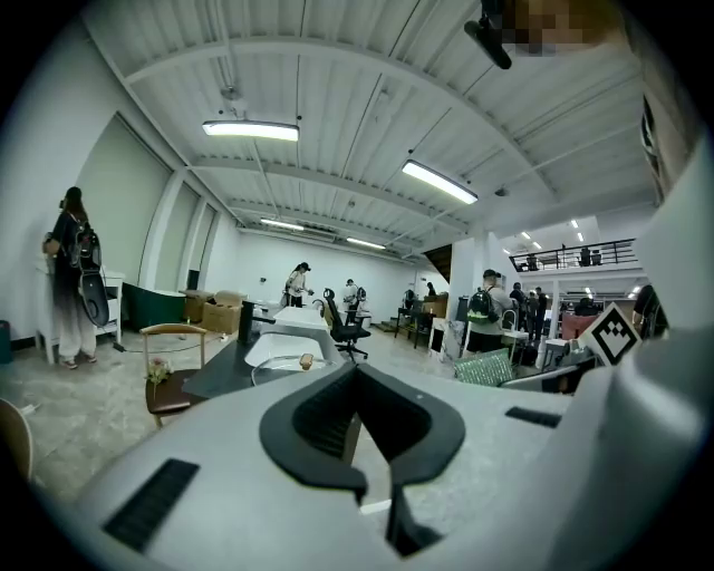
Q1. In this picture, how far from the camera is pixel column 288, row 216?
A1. About 395.0 centimetres from the camera.

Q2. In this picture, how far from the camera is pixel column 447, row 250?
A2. About 441.6 centimetres from the camera.

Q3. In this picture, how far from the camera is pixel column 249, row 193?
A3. About 318.9 centimetres from the camera.

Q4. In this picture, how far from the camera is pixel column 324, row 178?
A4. About 248.4 centimetres from the camera.

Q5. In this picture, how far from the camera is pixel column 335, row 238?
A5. About 501.7 centimetres from the camera.

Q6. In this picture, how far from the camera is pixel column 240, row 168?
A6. About 208.4 centimetres from the camera.

